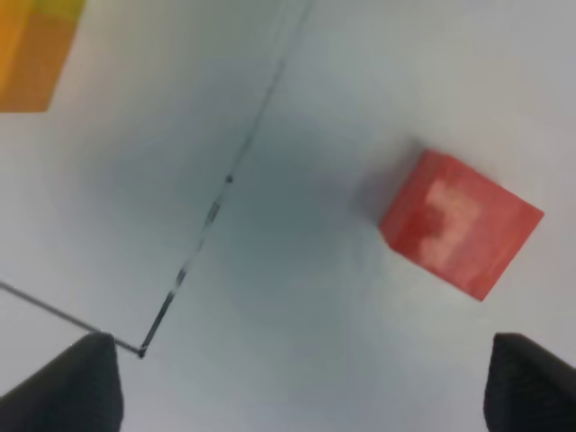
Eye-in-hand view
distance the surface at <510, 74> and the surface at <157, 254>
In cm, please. 16.9 cm
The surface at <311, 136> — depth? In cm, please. 23.2 cm
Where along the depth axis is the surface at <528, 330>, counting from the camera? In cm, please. 24.6 cm
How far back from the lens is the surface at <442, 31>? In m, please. 0.219 m
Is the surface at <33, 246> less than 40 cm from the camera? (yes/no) Yes
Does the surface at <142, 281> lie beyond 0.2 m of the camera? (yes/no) Yes
